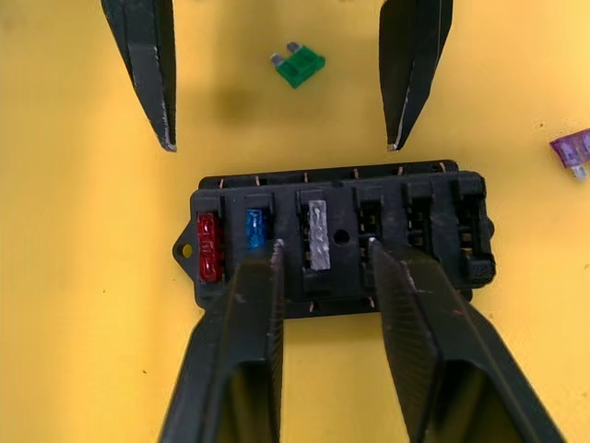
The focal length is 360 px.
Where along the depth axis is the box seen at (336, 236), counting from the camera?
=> 11.3 cm
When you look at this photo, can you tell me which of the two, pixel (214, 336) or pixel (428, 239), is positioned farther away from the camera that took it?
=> Pixel (428, 239)
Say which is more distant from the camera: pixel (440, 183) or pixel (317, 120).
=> Pixel (317, 120)
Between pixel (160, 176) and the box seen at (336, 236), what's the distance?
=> 7.2 cm
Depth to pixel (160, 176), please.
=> 13.7 cm
